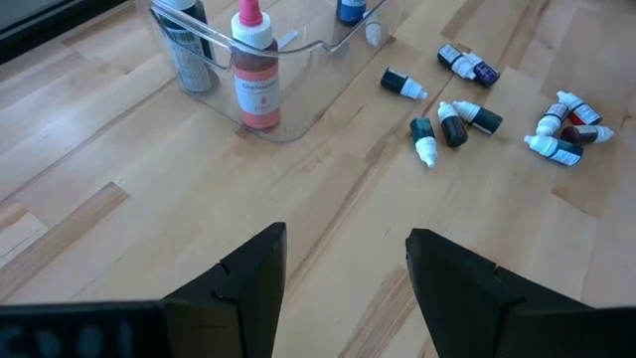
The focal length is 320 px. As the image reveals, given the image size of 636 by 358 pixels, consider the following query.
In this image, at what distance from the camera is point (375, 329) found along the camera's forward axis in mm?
219

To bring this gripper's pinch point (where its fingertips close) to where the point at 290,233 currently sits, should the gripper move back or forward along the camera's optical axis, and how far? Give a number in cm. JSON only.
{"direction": "forward", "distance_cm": 13.9}

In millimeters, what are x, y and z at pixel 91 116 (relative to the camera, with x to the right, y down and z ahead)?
(-206, -59, 287)

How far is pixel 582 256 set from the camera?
0.848 feet

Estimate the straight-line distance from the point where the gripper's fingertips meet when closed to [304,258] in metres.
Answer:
0.14

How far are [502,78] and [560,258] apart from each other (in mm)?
205

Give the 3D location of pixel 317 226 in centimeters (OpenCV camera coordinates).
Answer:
(-0.3, 3.5, 25.3)

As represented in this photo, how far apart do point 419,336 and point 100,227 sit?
0.800 ft

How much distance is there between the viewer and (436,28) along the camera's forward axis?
39.5cm

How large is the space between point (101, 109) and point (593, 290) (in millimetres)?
439

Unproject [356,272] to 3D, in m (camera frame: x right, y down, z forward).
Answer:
(0.026, 0.067, 0.237)

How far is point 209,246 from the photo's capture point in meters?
0.24

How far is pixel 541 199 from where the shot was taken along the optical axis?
0.28 metres

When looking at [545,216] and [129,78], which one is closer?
[545,216]

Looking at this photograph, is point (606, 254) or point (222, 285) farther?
point (606, 254)

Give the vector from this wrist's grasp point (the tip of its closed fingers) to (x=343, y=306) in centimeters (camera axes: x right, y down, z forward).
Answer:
(0.6, 6.8, 11.5)

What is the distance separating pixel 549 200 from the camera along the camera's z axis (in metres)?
0.28

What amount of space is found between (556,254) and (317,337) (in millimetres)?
202

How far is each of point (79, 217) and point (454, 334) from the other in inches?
10.66

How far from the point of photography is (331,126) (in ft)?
0.99

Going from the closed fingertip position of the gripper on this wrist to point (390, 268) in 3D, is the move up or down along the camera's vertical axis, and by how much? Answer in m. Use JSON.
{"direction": "down", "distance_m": 0.046}

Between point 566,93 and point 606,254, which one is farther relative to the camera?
point 566,93

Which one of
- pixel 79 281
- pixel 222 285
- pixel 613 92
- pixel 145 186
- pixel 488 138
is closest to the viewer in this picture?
pixel 222 285

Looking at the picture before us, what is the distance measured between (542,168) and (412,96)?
13.8 centimetres

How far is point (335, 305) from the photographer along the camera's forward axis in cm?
22.4

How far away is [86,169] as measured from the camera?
0.26 meters

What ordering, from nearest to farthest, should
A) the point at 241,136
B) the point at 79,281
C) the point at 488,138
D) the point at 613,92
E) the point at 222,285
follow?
the point at 222,285, the point at 79,281, the point at 241,136, the point at 488,138, the point at 613,92
